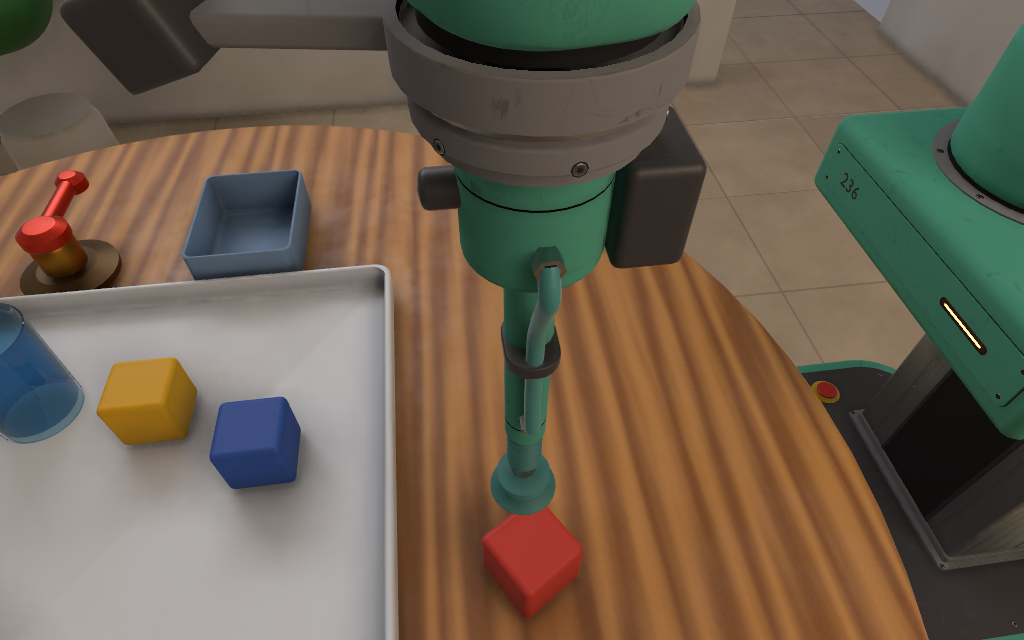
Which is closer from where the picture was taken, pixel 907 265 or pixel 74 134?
pixel 907 265

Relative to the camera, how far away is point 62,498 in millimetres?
466

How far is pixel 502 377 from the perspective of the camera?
0.549m

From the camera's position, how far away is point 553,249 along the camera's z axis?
16.2cm

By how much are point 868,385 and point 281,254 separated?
39.90 inches

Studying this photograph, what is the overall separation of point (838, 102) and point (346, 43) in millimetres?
2537

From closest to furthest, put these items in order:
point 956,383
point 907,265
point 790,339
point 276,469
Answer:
point 276,469 → point 907,265 → point 956,383 → point 790,339

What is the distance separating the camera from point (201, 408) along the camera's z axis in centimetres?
51.9

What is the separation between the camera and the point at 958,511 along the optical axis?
0.859 metres

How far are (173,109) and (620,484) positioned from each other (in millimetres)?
2221

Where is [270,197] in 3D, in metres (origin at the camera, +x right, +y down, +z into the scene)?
(-0.267, -0.136, 0.686)

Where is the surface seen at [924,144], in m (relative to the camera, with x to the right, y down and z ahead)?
(0.355, -0.151, 0.534)

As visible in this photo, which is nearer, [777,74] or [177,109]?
[177,109]

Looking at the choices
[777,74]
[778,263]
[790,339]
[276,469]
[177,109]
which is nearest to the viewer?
[276,469]

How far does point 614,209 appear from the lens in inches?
6.77

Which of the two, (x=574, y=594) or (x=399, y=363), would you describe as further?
(x=399, y=363)

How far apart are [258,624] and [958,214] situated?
583 millimetres

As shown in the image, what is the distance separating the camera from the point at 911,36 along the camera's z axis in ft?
8.007

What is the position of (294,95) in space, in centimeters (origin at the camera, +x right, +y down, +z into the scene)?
(-75.0, -77.5, 213.9)

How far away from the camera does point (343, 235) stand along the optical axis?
67.2cm

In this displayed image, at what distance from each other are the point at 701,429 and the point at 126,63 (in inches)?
18.57

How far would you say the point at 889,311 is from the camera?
157.4 cm

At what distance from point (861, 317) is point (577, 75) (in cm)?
168.5
